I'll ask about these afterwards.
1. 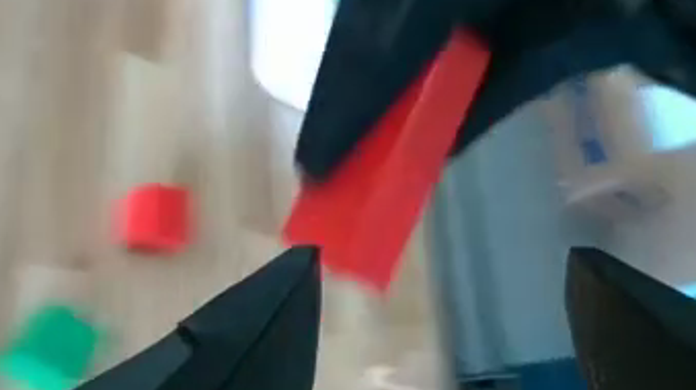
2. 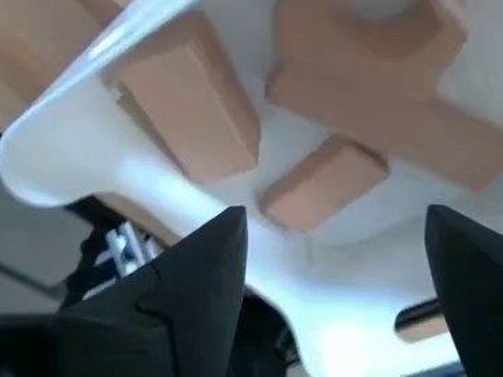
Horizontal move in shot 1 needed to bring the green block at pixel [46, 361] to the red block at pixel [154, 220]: right.
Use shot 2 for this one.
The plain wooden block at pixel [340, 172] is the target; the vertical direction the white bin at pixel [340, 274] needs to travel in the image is up.
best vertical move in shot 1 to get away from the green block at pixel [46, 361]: up
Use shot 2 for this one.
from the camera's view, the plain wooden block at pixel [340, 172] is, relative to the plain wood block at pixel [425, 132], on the left.
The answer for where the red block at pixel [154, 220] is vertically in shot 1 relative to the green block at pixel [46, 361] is up.
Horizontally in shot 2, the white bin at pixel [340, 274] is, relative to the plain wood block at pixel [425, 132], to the left.
